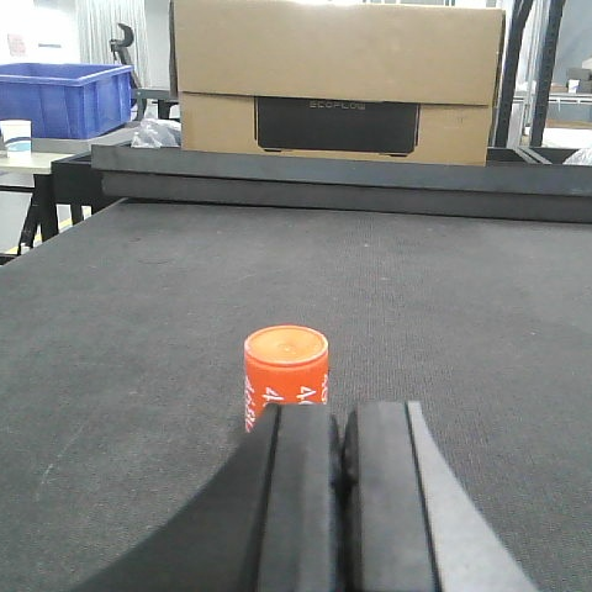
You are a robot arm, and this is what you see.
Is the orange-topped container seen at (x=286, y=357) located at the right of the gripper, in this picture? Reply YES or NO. NO
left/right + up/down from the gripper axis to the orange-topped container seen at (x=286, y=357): left by 2.3 centimeters, down by 8.9 centimeters
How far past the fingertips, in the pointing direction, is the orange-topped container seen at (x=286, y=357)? 18.1 centimeters
